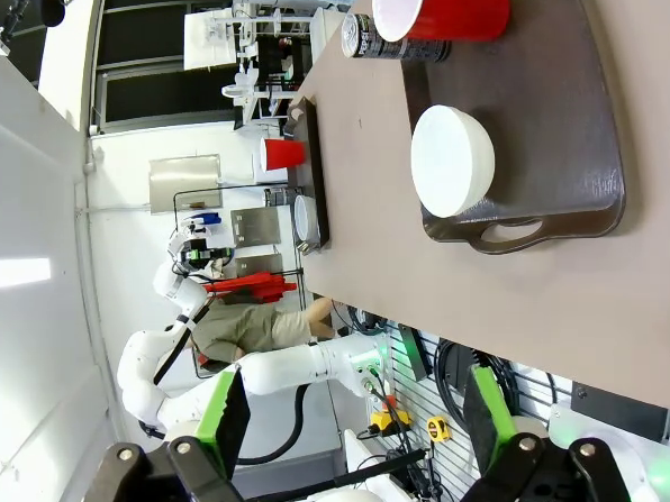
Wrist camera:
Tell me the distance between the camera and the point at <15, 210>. About 2460 mm
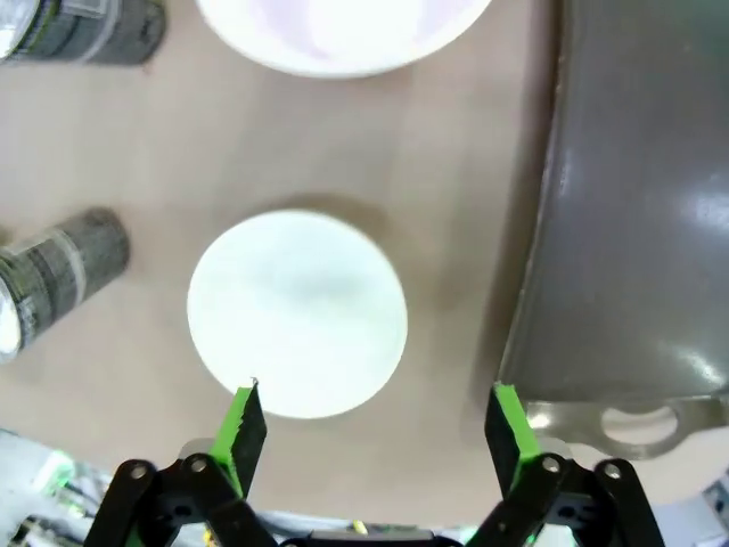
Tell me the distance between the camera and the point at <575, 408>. About 268 mm
